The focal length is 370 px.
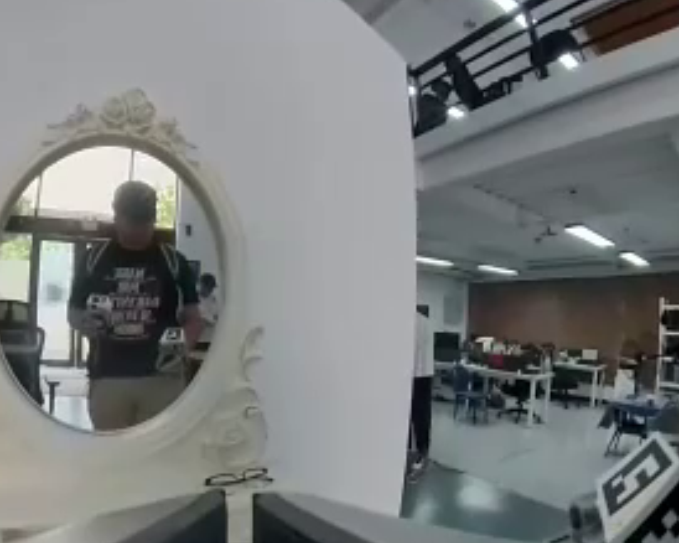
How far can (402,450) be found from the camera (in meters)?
1.005

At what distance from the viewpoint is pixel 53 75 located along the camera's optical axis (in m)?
0.523

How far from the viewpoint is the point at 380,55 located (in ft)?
3.629

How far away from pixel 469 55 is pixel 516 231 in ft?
7.105

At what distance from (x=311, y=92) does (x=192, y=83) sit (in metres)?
0.306

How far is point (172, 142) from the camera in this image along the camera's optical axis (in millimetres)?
655

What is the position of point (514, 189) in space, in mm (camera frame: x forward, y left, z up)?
(3700, -1712, 800)

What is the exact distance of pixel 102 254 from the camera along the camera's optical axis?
1.946 ft

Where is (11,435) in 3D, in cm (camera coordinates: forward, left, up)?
(43.3, 54.2, -27.5)

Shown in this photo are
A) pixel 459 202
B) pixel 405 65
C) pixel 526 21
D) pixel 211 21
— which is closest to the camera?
pixel 211 21

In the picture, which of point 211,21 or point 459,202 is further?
point 459,202

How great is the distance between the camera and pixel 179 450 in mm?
612

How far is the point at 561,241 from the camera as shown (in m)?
5.014

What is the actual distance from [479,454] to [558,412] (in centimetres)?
260.9

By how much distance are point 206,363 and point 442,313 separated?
18.044ft

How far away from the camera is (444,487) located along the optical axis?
106.29 inches

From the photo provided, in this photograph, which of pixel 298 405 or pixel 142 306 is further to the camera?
pixel 298 405

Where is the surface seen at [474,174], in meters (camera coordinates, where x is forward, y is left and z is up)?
(3.155, -1.122, 0.794)

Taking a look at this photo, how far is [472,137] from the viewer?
10.075ft

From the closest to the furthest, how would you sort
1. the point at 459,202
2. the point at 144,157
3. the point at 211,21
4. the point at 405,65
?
the point at 144,157 < the point at 211,21 < the point at 405,65 < the point at 459,202

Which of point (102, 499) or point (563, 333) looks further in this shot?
point (563, 333)

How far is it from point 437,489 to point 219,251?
2.748m

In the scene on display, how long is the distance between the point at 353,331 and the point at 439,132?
2848 mm
